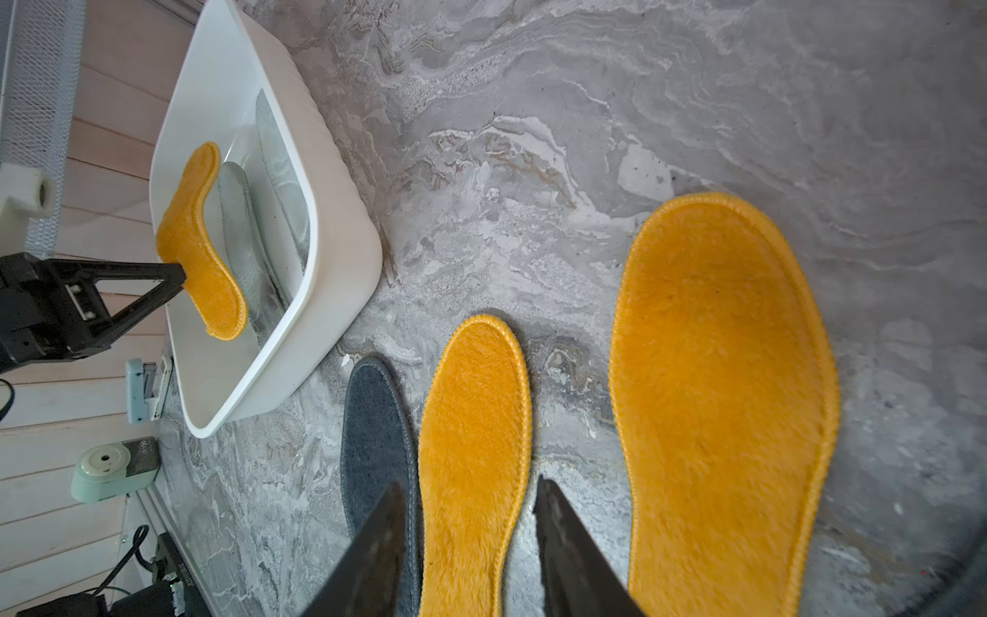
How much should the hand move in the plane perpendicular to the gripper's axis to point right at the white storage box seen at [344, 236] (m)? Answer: left 0.088; up 0.023
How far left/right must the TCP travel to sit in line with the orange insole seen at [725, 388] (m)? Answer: right 0.105
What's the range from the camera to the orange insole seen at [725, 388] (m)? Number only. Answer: 0.145
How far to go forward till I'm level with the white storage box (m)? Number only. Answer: 0.161
